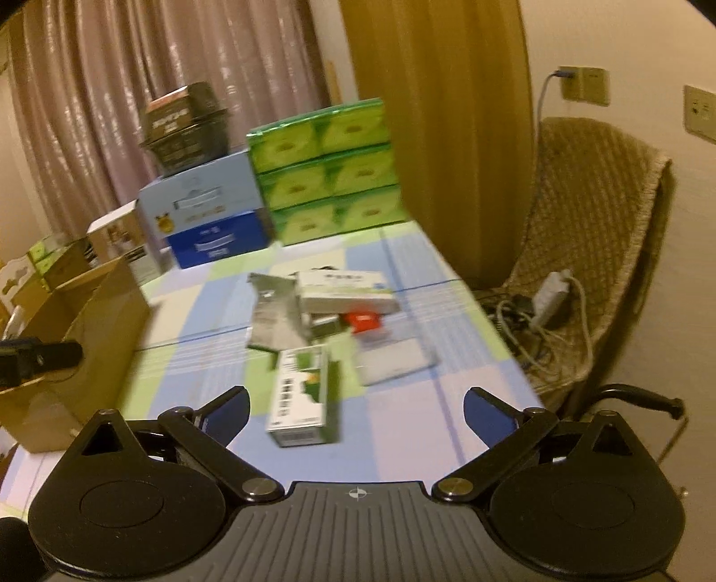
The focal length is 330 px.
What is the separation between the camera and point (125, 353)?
46.3 centimetres

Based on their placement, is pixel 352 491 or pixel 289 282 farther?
pixel 289 282

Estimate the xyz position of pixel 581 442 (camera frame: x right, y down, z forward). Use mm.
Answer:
(54, 32, 63)

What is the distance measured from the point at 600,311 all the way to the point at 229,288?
78.3 cm

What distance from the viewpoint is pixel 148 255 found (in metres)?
0.67

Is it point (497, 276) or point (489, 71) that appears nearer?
point (489, 71)

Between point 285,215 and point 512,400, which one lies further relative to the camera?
point 285,215

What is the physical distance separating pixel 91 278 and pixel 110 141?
1326 mm

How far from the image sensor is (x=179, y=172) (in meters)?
0.59

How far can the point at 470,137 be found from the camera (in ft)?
2.60

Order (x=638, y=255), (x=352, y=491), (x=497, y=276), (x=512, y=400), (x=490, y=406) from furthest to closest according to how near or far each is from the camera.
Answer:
(x=497, y=276) → (x=638, y=255) → (x=512, y=400) → (x=490, y=406) → (x=352, y=491)

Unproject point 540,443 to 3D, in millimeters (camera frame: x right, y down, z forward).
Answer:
(46, 34, 70)

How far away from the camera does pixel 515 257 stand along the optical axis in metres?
1.04

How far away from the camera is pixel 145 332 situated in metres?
0.54

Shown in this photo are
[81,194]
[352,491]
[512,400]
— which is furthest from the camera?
[81,194]

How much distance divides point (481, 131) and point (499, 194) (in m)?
0.20

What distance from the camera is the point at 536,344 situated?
0.75m

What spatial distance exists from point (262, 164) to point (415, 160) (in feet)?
1.39

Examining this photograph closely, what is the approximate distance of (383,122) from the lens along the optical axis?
0.55 m

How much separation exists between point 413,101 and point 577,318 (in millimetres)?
686

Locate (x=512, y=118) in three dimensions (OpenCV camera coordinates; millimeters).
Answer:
(443, -546, 767)

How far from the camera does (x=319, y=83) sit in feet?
4.29

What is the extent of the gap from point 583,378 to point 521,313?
22.3 cm
